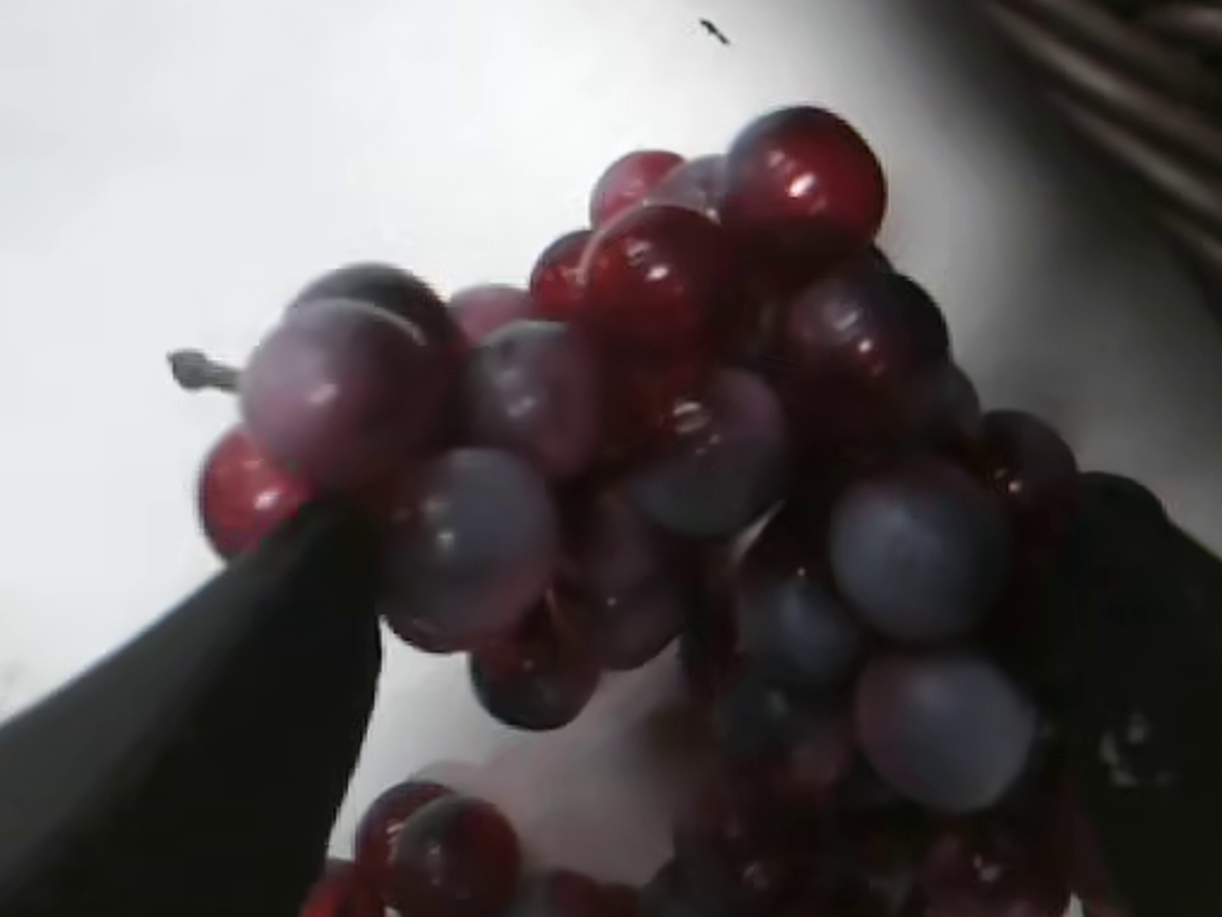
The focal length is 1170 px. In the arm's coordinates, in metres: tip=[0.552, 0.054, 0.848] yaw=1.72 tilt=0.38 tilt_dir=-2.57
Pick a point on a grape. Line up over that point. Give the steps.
Grape: pixel (723, 363)
Where the gripper would land: (727, 561)
Error right in the picture ≈ -0.001 m
Error up in the picture ≈ 0.022 m
Picture right, in the arm's axes = (cos(yaw), sin(yaw)) = (cos(1.72), sin(1.72)) = (-0.149, 0.989)
Picture up, in the arm's axes = (-sin(yaw), cos(yaw)) = (-0.989, -0.149)
Move = error right × picture right + error up × picture up = -0.001 × (-0.149, 0.989) + 0.022 × (-0.989, -0.149) = (-0.022, -0.004) m
Goal = tip + move = (0.552, 0.054) + (-0.022, -0.004) = (0.530, 0.050) m
Length of the move = √((-0.022)² + (-0.004)²) = 0.022 m
Already lined up (within 0.02 m)? 0.022 ≥ 0.02, so no
